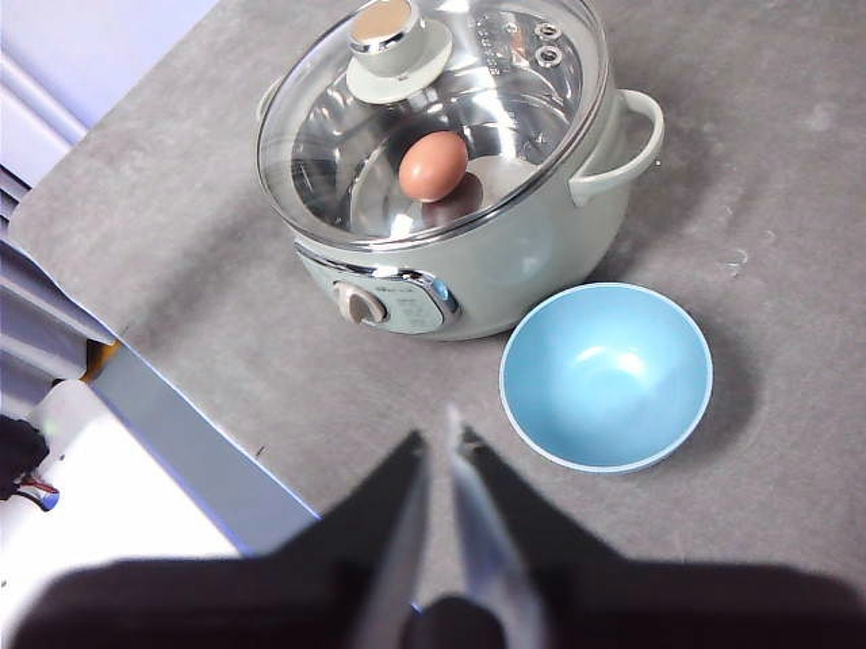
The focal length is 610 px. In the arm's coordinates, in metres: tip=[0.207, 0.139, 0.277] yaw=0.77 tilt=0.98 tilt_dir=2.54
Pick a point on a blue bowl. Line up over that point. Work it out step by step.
Blue bowl: at (605, 372)
Going straight down, the gripper lands at: (572, 616)
Gap right in the picture: about 0.040 m
Gap up in the picture: about 0.141 m
Picture right, in the arm's axes = (cos(yaw), sin(yaw)) = (cos(0.77), sin(0.77)) = (0.718, 0.696)
Picture up, in the arm's axes = (-sin(yaw), cos(yaw)) = (-0.696, 0.718)
Move = gap right * picture right + gap up * picture up = 0.040 * (0.718, 0.696) + 0.141 * (-0.696, 0.718) = (-0.069, 0.129) m
Target = tip + move = (0.207, 0.139) + (-0.069, 0.129) = (0.138, 0.268) m
Length of the move = sqrt((-0.069)^2 + 0.129^2) = 0.146 m
Lined up before moving (within 0.02 m)? 0.146 >= 0.02, so no
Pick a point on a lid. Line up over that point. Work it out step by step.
Lid: at (516, 87)
Going straight down, the gripper lands at: (572, 616)
Gap right in the picture: about 0.007 m, ignoring height (the point only appears left of the landing spot because of the viewpoint)
Gap up in the picture: about 0.347 m
Picture right, in the arm's axes = (cos(yaw), sin(yaw)) = (cos(0.77), sin(0.77)) = (0.718, 0.696)
Picture up, in the arm's axes = (-sin(yaw), cos(yaw)) = (-0.696, 0.718)
Move = gap right * picture right + gap up * picture up = 0.007 * (0.718, 0.696) + 0.347 * (-0.696, 0.718) = (-0.236, 0.254) m
Target = tip + move = (0.207, 0.139) + (-0.236, 0.254) = (-0.029, 0.393) m
Length of the move = sqrt((-0.236)^2 + 0.254^2) = 0.347 m
Lined up before moving (within 0.02 m)? 0.347 >= 0.02, so no
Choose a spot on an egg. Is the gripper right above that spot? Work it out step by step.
Egg: at (435, 162)
Going straight down, the gripper lands at: (572, 616)
Gap right in the picture: about -0.055 m
Gap up in the picture: about 0.283 m
Picture right, in the arm's axes = (cos(yaw), sin(yaw)) = (cos(0.77), sin(0.77)) = (0.718, 0.696)
Picture up, in the arm's axes = (-sin(yaw), cos(yaw)) = (-0.696, 0.718)
Move = gap right * picture right + gap up * picture up = -0.055 * (0.718, 0.696) + 0.283 * (-0.696, 0.718) = (-0.236, 0.165) m
Target = tip + move = (0.207, 0.139) + (-0.236, 0.165) = (-0.029, 0.304) m
Length of the move = sqrt((-0.236)^2 + 0.165^2) = 0.288 m
Lined up (within 0.02 m)? 0.288 >= 0.02, so no
